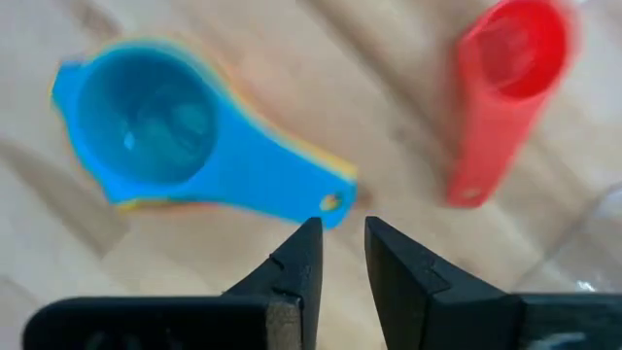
the small teal plastic scoop fingertip range: 107 millimeters
the red cup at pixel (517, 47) horizontal side vs hand: right
fingertips to the red cup along approach axis: 112 millimeters
